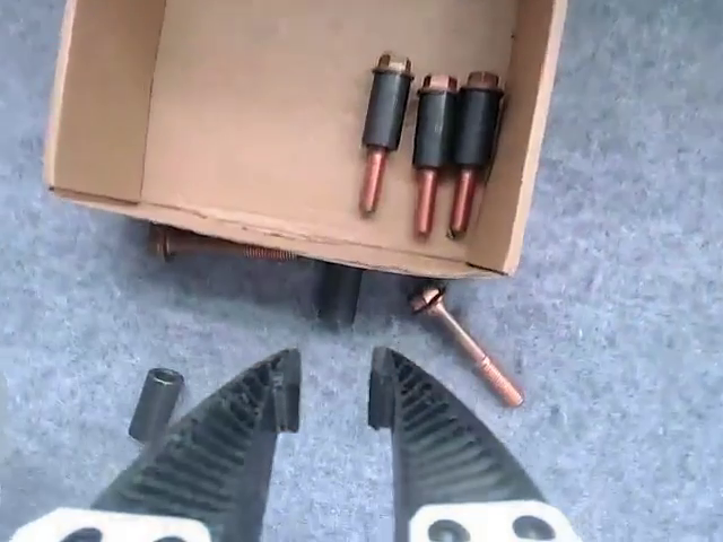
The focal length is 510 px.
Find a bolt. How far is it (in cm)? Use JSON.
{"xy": [427, 302], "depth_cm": 25.0}
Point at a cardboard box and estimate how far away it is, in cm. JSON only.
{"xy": [209, 115], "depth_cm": 26.9}
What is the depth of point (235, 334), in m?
0.271
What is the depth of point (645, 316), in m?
0.249
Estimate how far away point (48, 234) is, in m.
0.283
